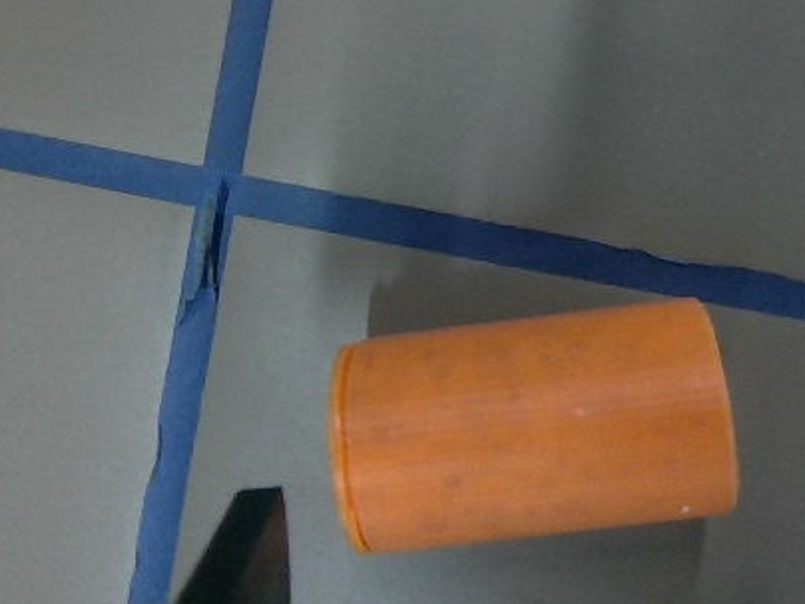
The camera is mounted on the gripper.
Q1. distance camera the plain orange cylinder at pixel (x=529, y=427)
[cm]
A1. ~18.1 cm

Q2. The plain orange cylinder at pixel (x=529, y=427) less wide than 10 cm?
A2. yes

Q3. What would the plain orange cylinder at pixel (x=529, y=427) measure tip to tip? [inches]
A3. ~3.1 in

